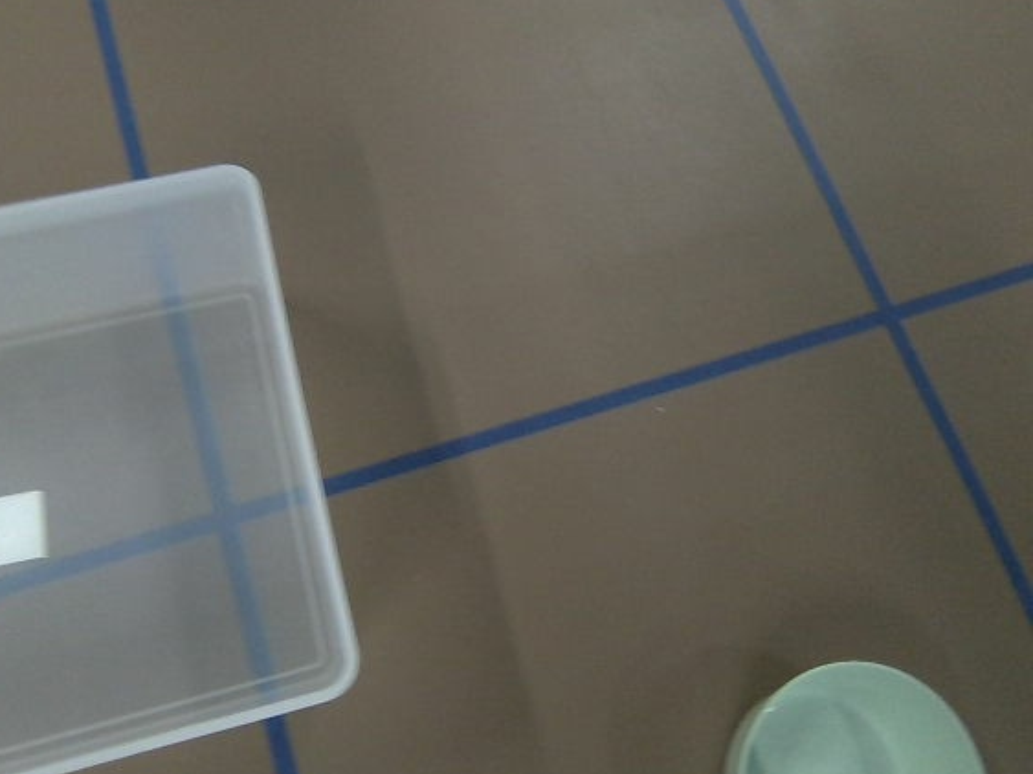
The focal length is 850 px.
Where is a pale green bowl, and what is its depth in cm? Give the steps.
Pixel: (855, 763)
Edge pixels: (727, 761), (980, 761)
Apparent size = 980 - 727 = 253 px
Real size: about 12.4 cm
Depth = focal length * real size / apparent size = 850 * 12.4 / 253 = 41.7 cm
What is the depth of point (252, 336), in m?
0.470
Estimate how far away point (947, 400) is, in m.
0.495
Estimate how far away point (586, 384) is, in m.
0.479
